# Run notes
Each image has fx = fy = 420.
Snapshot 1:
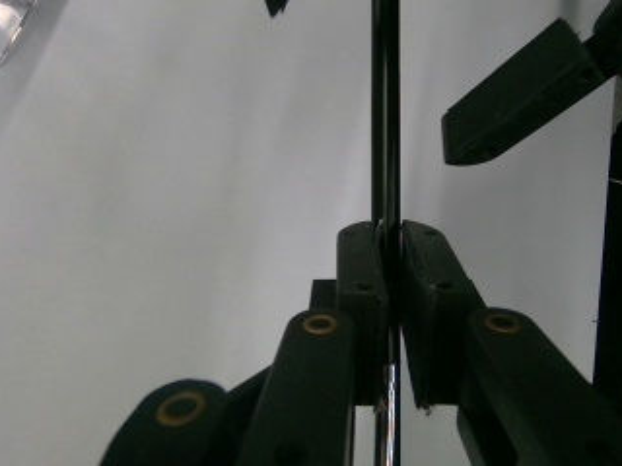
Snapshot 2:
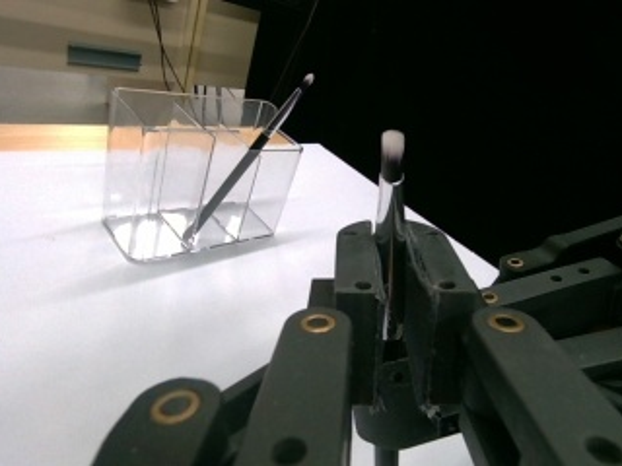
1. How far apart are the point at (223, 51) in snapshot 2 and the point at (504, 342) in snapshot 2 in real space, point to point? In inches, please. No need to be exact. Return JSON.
{"answer_in": 65}
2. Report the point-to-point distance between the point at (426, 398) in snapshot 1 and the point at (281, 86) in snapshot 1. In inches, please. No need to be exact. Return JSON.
{"answer_in": 8}
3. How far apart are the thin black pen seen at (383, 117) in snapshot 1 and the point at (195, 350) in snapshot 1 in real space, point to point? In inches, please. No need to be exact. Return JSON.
{"answer_in": 6}
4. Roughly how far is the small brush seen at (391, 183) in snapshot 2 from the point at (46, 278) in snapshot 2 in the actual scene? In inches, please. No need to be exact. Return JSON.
{"answer_in": 10}
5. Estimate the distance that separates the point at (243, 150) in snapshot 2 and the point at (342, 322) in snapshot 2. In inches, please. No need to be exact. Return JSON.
{"answer_in": 10}
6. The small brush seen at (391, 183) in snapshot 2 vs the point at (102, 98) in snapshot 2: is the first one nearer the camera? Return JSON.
{"answer": true}
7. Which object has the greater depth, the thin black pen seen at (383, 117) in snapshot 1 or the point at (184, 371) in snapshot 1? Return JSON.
{"answer": "point at (184, 371) in snapshot 1"}
